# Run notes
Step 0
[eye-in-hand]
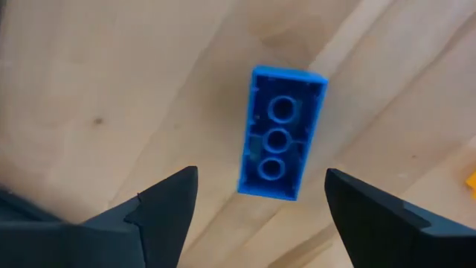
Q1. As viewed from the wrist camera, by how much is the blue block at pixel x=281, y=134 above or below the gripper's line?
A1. 1.5 cm up

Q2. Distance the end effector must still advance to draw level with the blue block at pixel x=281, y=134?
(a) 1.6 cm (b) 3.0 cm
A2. (a)

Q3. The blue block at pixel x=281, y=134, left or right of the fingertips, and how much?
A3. 1.0 cm right

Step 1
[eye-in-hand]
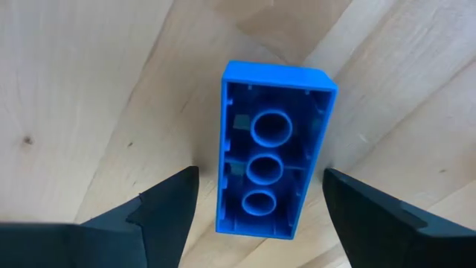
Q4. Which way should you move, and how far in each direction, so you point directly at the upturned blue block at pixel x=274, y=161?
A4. 0.3 cm right, 1.6 cm up

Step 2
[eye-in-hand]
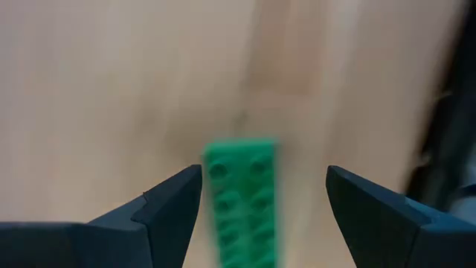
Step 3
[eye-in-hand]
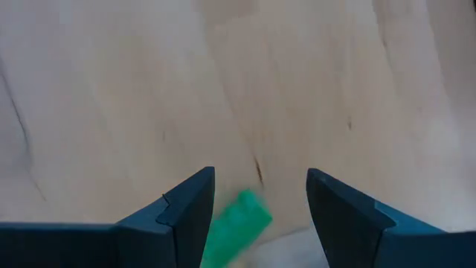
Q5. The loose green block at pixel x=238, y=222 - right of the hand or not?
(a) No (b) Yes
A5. (a)

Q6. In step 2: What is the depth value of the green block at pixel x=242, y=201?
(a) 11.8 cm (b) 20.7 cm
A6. (a)

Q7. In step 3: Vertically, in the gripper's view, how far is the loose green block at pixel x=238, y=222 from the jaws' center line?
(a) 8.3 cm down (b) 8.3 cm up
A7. (a)

